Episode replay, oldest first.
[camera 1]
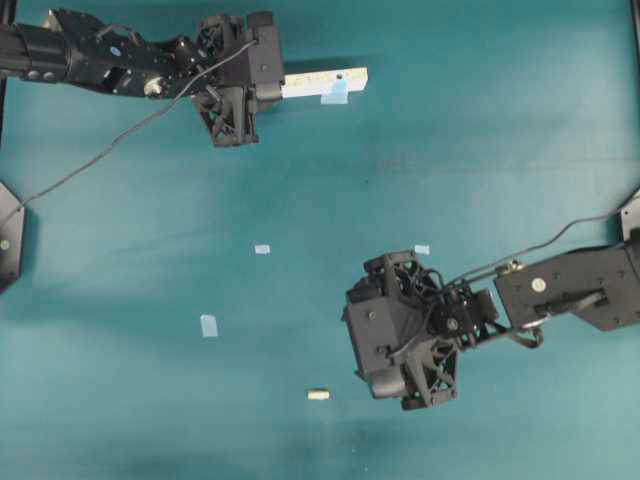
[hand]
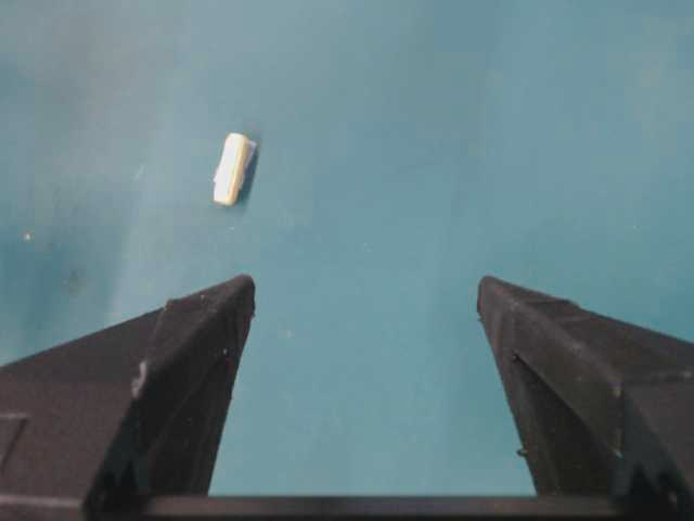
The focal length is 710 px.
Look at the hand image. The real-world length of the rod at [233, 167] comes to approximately 2.5 centimetres.
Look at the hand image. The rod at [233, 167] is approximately 1.3 centimetres in width.
